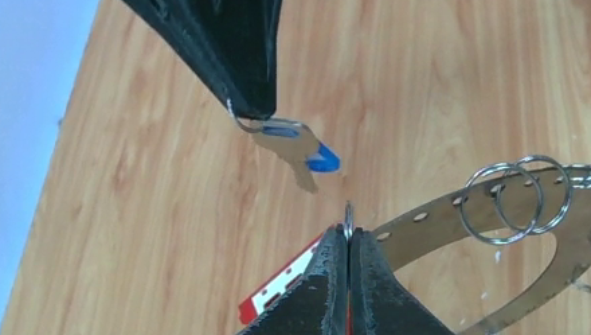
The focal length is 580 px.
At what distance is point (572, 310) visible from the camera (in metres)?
0.319

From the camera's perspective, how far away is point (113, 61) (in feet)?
2.484

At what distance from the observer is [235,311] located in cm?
47.6

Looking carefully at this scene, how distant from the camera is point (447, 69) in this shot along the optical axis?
0.438 meters

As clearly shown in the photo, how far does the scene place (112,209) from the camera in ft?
2.078

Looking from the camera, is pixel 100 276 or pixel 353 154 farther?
pixel 100 276

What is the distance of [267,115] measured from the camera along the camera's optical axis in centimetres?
20.2

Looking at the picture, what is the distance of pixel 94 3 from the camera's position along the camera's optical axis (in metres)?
0.876

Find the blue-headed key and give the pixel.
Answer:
(306, 152)

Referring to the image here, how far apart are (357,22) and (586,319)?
31.7 centimetres

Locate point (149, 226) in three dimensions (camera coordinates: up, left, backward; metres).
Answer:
(-0.058, 0.141, -0.584)

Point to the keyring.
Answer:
(421, 221)

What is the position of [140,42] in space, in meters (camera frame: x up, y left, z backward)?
(0.153, 0.188, -0.735)

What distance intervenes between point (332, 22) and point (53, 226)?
40.0 centimetres

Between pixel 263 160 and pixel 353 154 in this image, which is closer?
pixel 353 154

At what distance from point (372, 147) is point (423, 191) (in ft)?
0.205

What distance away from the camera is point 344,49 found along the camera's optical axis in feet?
1.691

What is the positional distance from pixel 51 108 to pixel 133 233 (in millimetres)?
288

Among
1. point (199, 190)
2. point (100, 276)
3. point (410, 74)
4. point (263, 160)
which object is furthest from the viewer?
point (100, 276)
